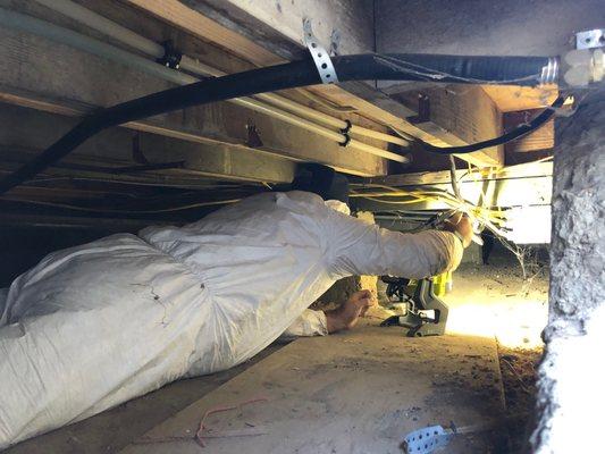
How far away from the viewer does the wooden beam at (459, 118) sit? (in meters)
2.07m
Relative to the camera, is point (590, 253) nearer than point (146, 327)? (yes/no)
yes
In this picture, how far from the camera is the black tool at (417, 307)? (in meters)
2.57m
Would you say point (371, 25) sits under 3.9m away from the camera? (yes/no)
yes
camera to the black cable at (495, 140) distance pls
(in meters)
1.69m
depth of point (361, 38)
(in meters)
1.59m
